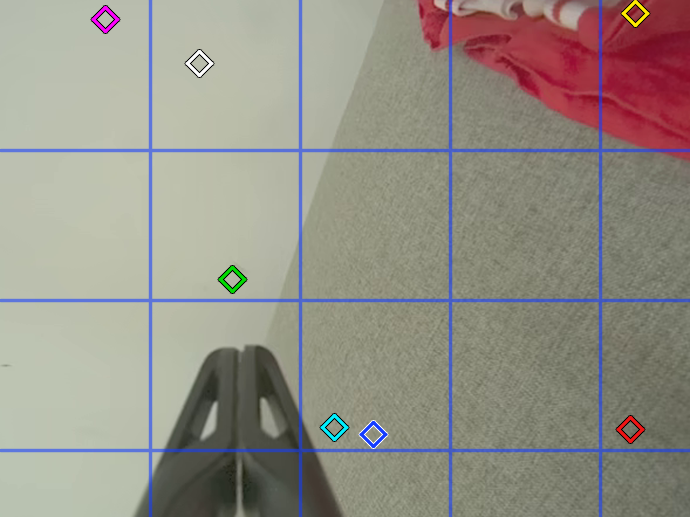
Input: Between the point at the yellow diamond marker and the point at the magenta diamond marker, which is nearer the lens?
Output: That would be the point at the yellow diamond marker.
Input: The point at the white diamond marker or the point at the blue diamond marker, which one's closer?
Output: The point at the blue diamond marker sits closer.
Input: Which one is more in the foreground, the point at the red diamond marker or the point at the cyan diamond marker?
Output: the point at the red diamond marker
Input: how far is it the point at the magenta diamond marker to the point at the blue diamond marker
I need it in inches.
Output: Roughly 18.6 inches in a straight line.
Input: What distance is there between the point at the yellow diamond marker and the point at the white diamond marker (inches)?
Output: Somewhere around 18.7 inches.
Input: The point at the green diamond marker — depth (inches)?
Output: Roughly 24.5 inches.
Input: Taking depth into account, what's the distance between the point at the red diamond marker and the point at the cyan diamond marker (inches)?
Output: Around 7.3 inches, point to point.
